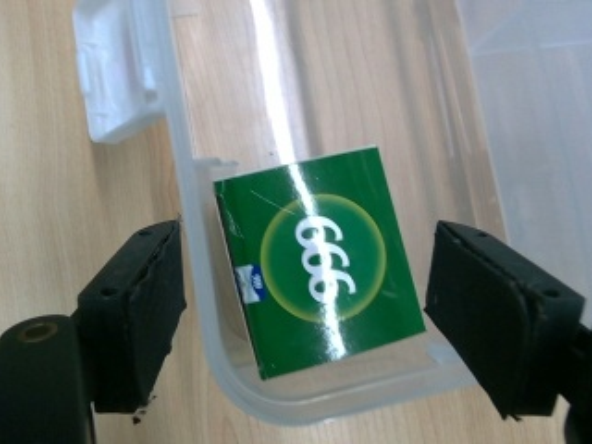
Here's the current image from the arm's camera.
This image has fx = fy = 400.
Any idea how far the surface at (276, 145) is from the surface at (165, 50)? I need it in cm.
11.0 cm
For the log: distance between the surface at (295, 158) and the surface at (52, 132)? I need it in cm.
14.6 cm
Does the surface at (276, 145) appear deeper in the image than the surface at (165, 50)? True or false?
true
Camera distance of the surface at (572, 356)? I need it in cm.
7.0 cm
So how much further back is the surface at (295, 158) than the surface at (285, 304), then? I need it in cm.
8.7 cm
